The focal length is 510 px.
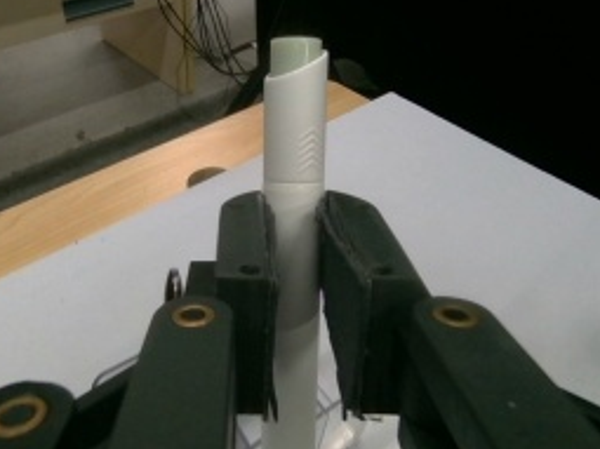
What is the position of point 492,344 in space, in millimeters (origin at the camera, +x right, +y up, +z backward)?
(24, -15, -68)

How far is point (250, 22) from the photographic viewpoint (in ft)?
6.49

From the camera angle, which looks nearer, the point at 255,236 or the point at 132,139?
the point at 255,236

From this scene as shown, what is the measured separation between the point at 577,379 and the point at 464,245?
0.12 m

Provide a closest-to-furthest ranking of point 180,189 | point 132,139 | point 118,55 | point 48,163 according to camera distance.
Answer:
point 180,189, point 48,163, point 132,139, point 118,55

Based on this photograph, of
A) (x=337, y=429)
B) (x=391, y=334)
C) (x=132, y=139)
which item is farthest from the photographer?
(x=132, y=139)

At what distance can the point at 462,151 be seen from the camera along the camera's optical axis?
1.763 ft

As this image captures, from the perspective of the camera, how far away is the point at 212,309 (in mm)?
71

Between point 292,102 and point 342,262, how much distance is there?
32 millimetres

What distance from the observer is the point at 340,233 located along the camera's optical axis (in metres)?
0.09

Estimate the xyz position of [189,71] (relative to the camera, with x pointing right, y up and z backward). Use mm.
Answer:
(-376, 520, -1688)

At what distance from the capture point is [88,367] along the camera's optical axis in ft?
1.04

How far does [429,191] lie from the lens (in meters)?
0.48

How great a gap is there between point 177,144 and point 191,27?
1231 mm

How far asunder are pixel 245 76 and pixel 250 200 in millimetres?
1825

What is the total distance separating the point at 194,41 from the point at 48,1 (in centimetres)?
49.3

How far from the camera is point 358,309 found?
7.9 centimetres

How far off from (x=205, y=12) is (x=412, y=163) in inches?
53.59

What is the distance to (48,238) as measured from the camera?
0.42m

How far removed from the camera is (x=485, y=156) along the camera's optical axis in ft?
1.75

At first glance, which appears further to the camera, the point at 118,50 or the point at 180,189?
the point at 118,50

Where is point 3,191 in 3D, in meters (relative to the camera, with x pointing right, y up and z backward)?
(-0.798, 0.088, -1.292)

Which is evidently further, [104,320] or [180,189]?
[180,189]
